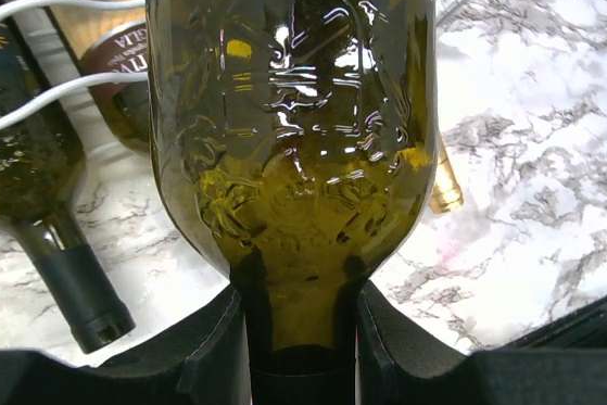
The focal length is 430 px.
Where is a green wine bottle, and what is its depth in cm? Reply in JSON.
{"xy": [292, 76], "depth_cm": 8.2}
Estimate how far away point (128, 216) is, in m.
0.290
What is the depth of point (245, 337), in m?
0.112
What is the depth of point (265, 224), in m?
0.089
